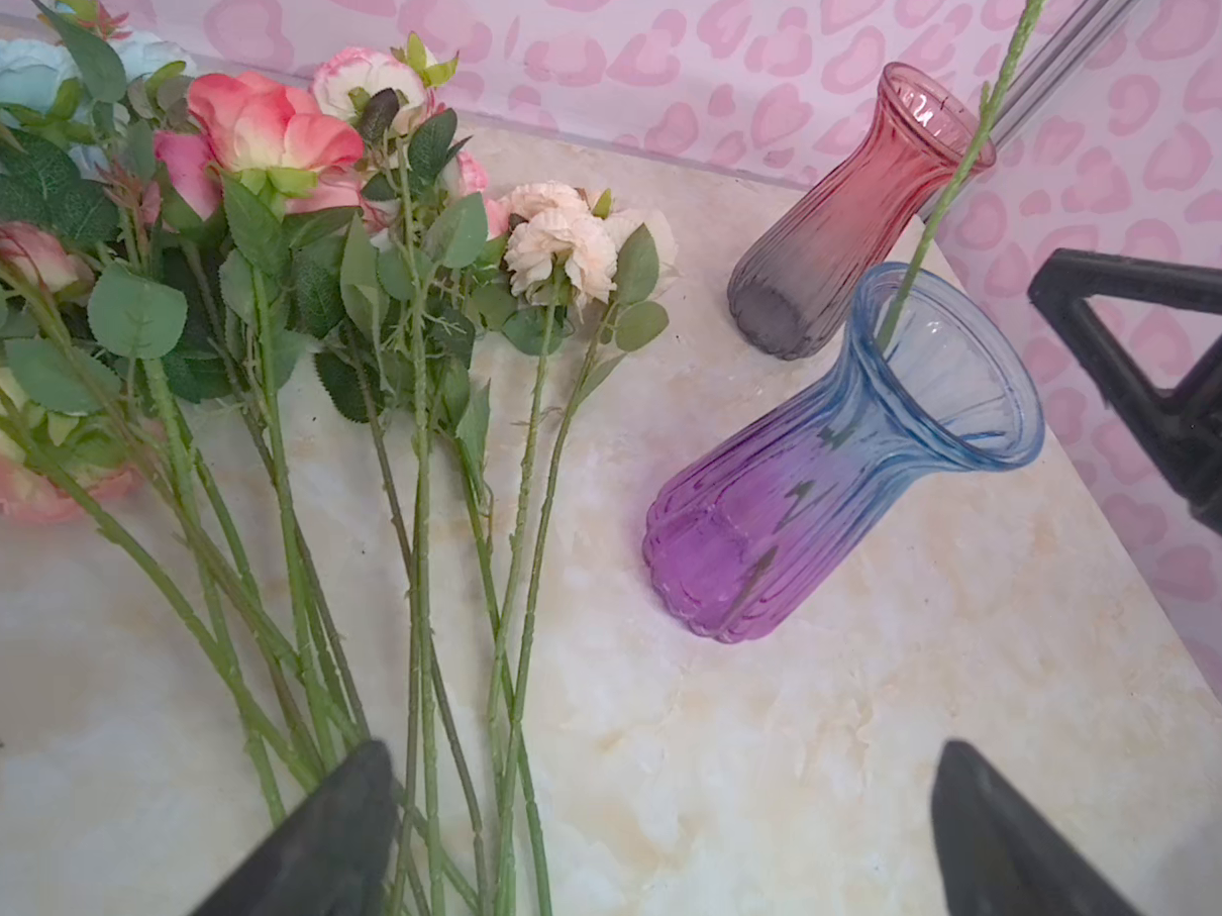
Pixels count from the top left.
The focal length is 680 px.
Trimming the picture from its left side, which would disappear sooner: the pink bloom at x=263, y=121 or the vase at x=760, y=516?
the pink bloom

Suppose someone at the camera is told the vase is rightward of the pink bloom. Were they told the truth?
yes

